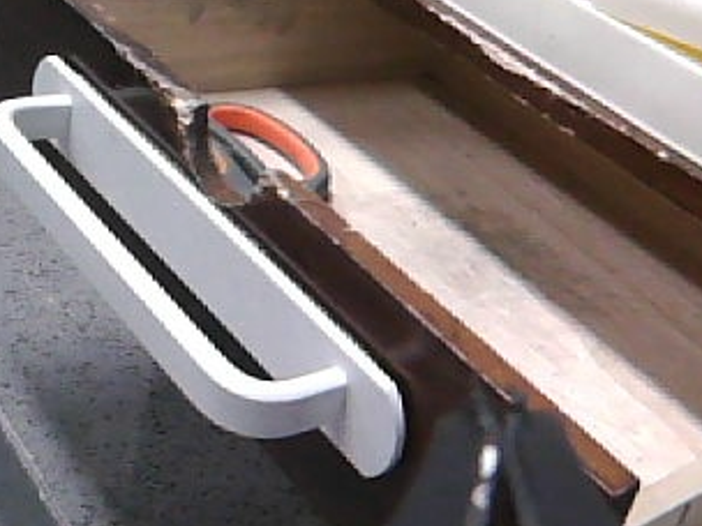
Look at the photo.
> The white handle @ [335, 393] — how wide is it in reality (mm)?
40
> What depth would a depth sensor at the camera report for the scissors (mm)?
463
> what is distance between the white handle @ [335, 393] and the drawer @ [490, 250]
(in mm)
173
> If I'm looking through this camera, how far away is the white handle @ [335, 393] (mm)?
280
